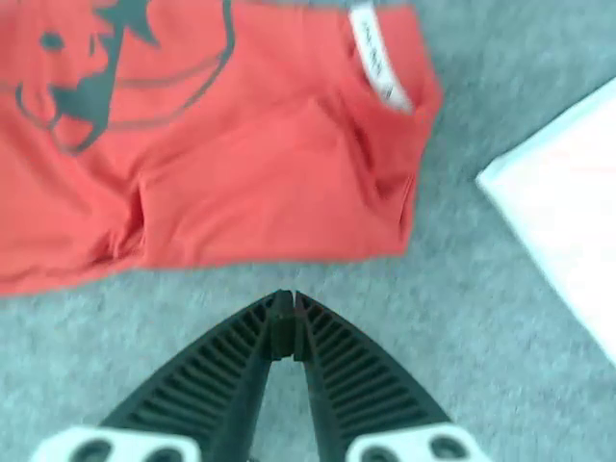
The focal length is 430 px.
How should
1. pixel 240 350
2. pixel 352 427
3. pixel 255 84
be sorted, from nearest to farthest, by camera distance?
1. pixel 352 427
2. pixel 240 350
3. pixel 255 84

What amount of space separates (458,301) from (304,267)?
0.295 ft

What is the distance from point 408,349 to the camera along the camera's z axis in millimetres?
247

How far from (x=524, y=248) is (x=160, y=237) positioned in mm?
199

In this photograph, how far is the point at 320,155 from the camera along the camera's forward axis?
21.8 centimetres

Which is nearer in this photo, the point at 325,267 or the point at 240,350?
the point at 240,350

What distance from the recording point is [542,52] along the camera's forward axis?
0.232 meters

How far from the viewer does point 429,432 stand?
0.077 metres

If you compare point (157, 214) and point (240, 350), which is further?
point (157, 214)

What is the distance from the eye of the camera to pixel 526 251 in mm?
246

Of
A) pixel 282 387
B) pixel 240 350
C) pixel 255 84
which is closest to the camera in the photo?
pixel 240 350

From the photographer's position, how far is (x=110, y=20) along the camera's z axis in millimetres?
214

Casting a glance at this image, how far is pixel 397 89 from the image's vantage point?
21.4 cm

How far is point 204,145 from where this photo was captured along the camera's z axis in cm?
22.2

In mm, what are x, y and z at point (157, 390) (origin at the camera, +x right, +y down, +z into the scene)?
(-32, 32, 88)

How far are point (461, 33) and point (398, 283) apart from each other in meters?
0.137

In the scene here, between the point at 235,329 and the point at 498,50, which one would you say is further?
the point at 498,50

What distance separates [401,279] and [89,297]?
0.168m

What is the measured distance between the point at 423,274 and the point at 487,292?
3.9 centimetres

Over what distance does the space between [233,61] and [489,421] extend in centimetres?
24.6

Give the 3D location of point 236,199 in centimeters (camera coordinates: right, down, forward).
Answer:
(-4.1, -1.6, 22.2)

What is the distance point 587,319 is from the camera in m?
0.244

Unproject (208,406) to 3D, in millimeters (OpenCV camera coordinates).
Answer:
(-21, 35, 86)
